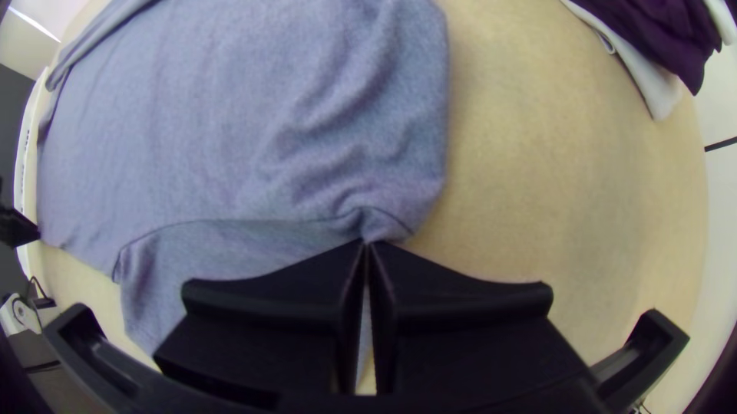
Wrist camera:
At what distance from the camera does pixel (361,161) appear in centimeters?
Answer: 11.7 cm.
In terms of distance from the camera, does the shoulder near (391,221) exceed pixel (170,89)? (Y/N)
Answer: N.
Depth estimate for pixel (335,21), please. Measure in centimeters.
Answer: 13.3 cm.
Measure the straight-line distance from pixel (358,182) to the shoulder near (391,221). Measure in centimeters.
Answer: 2.2 cm.
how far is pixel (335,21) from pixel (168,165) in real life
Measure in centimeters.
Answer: 13.6 cm.
